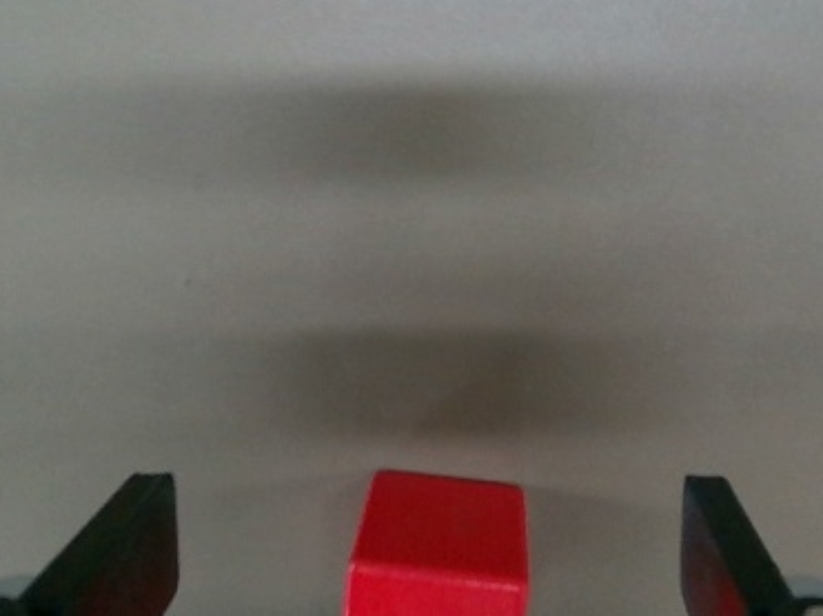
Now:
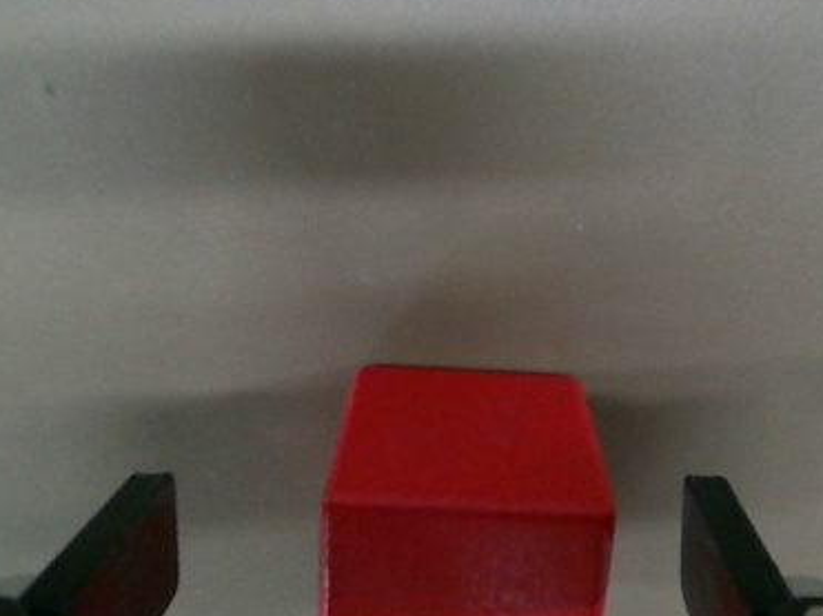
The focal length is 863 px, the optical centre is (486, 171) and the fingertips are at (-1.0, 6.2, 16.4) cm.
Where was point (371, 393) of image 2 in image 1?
[383, 490]
